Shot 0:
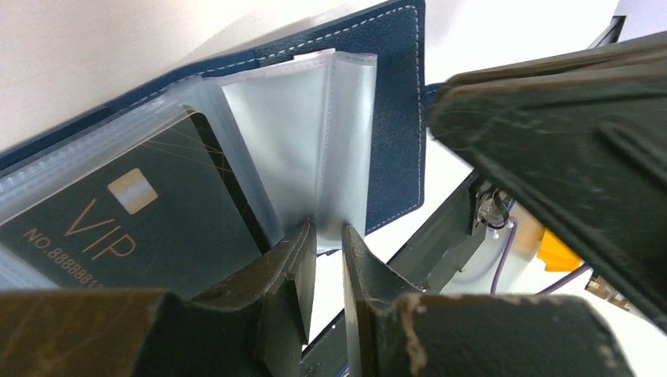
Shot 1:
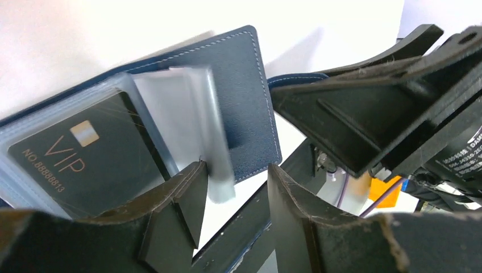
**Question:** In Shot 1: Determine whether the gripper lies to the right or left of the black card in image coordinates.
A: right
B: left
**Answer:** A

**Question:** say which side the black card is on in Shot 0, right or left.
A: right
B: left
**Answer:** B

